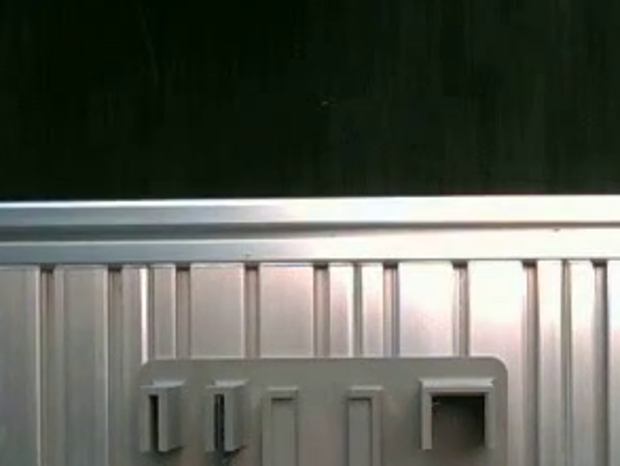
> I'm checking: pixel column 513, row 229 further than 110 cm from the camera?
1. No
2. Yes
1
> Distance from pixel column 259, row 359 to pixel column 513, row 229?
1. 34.7 cm
2. 75.6 cm
3. 7.3 cm
4. 16.0 cm
4
> how far is it pixel column 551, row 462 to pixel column 489, row 456
1. 1.0 cm
2. 3.6 cm
3. 0.5 cm
4. 1.9 cm
2
> Please tell me the depth of pixel column 489, row 456 as seen from the camera.
1. 44.5 cm
2. 21.3 cm
1
> Along the viewing direction, how far away is pixel column 176, row 70?
1. 135.9 cm
2. 76.1 cm
1
> Depth reading at pixel column 305, row 450?
1. 45.8 cm
2. 25.3 cm
3. 82.8 cm
4. 149.6 cm
1
